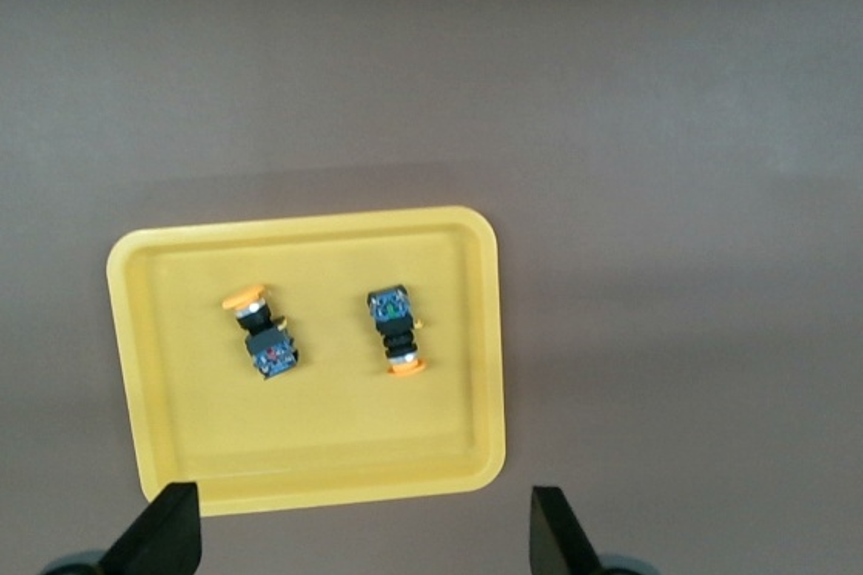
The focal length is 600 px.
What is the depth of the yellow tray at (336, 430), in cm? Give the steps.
Actual size: about 33.2 cm
Edge pixels: (123, 376), (500, 347)
Apparent size = sqrt((500 - 123)^2 + (376 - 347)^2) = 378 px
Distance = focal length * actual size / apparent size = 600 * 33.2 / 378 = 52.7 cm
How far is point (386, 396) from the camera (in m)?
0.56
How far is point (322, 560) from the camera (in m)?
0.59
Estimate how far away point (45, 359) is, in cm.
53.9
